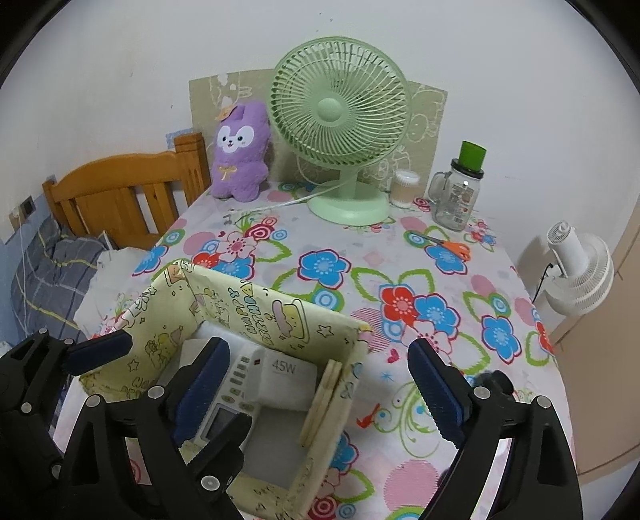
What's the distance to pixel (x=144, y=150) from the camera position? Use inches.
Approx. 20.2 in
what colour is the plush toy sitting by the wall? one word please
purple
If I'm looking through this camera, how far away is the table at pixel (x=360, y=256)? Use inches.
Approx. 15.1 in
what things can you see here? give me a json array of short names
["green fan", "white fan", "purple plush toy", "glass jar with green lid", "orange-handled scissors", "fabric storage bin", "white charger", "floral tablecloth", "wooden headboard", "robot gripper"]
Length of the straight line joining the table at pixel (x=360, y=256) and pixel (x=421, y=83)? Use inches.
Approx. 16.2 in
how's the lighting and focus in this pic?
evenly lit and mostly sharp
